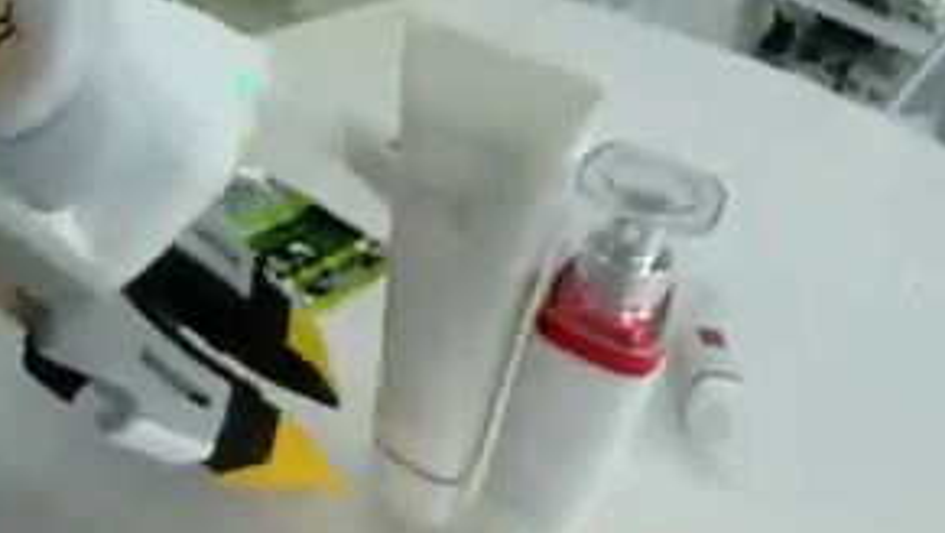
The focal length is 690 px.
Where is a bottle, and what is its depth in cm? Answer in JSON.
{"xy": [586, 372], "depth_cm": 18.2}
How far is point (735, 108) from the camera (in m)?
0.76
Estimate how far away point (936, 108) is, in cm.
152.7
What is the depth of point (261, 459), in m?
0.21
